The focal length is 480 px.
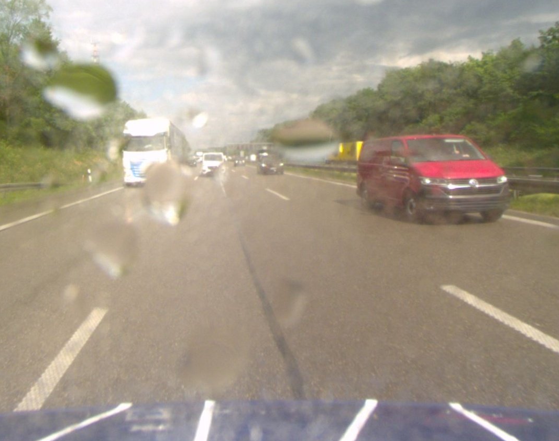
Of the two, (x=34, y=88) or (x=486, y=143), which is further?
(x=486, y=143)

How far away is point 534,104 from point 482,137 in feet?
24.2

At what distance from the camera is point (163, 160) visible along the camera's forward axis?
85.4 ft

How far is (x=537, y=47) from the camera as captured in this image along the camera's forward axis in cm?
6589

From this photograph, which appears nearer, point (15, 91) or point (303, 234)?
point (303, 234)

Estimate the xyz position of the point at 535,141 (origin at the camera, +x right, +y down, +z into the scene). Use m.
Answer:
(26.76, -8.92, 55.35)

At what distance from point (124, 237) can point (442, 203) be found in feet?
22.9

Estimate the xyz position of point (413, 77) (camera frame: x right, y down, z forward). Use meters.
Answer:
(21.17, -23.79, 80.10)

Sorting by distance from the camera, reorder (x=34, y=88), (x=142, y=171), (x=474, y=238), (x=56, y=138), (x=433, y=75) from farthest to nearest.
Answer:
1. (x=433, y=75)
2. (x=56, y=138)
3. (x=34, y=88)
4. (x=142, y=171)
5. (x=474, y=238)

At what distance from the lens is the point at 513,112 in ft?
202

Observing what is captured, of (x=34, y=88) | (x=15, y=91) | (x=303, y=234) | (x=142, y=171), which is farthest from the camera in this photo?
(x=34, y=88)

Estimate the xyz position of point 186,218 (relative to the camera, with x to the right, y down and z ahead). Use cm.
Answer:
(-262, -6, 1272)

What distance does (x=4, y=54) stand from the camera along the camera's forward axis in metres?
33.3

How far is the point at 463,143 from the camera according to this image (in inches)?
2704

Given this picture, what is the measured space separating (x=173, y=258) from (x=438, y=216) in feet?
24.4

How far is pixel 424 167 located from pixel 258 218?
423 cm

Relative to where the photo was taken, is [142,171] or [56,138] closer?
[142,171]

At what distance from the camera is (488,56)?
261 feet

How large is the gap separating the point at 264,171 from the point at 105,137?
3788 centimetres

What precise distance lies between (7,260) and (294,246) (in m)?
5.03

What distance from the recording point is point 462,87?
75051 mm

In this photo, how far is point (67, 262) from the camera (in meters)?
7.54

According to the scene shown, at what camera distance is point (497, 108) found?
221 feet
